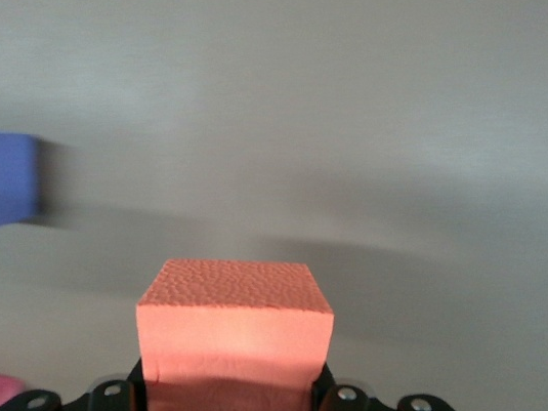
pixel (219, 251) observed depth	28.9cm
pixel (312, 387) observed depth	12.6cm
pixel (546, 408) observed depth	31.0cm
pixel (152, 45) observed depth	26.6cm
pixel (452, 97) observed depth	27.3cm
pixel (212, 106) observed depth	27.3cm
